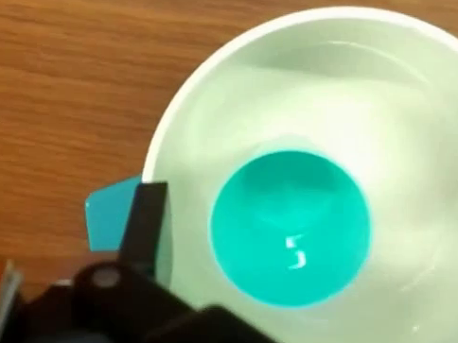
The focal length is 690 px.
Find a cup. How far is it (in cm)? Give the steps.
Position in the image: (290, 229)
Endpoints: (210, 229), (370, 229)
Size in the image = 370 - 210 = 160 px
True size ≈ 5.3 cm
Distance = focal length × true size / size in the image = 690 × 5.3 / 160 = 22.9 cm
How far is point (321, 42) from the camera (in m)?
0.250
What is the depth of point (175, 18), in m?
0.277
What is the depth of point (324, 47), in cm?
25.6
